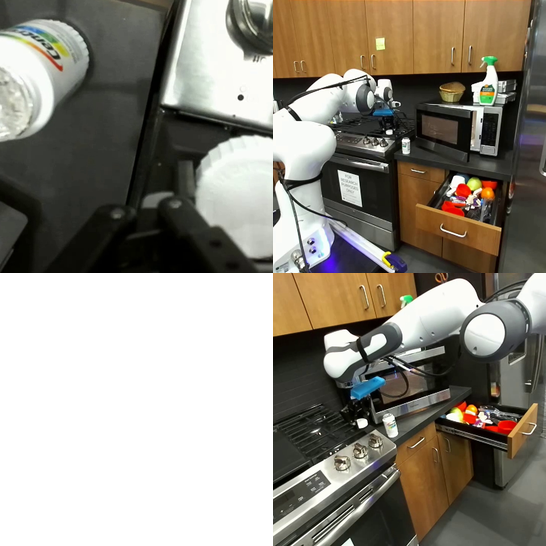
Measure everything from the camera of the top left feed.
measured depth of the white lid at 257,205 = 152 mm
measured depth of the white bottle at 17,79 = 180 mm
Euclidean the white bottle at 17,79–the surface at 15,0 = 112 mm
